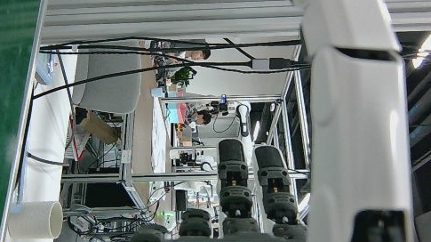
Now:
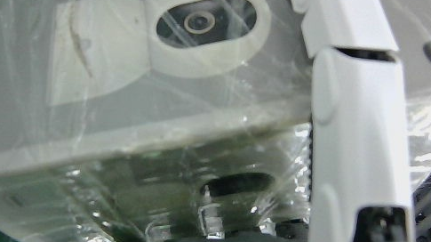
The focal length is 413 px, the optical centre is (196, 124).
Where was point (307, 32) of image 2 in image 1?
moved
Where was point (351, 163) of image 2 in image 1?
moved
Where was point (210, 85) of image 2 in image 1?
out of view
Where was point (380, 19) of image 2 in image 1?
moved
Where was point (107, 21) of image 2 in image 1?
out of view
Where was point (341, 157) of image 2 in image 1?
moved
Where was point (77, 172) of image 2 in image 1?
out of view
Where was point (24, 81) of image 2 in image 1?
out of view
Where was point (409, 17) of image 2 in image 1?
out of view
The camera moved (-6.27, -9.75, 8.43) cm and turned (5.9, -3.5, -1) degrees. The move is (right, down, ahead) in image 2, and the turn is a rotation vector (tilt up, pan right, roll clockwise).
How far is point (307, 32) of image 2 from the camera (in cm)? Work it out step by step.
In image 1: it moved, so can't triangulate
Depth ≈ 11.4 cm
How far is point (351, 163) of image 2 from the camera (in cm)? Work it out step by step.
In image 1: it moved, so can't triangulate
Depth ≈ 9.1 cm
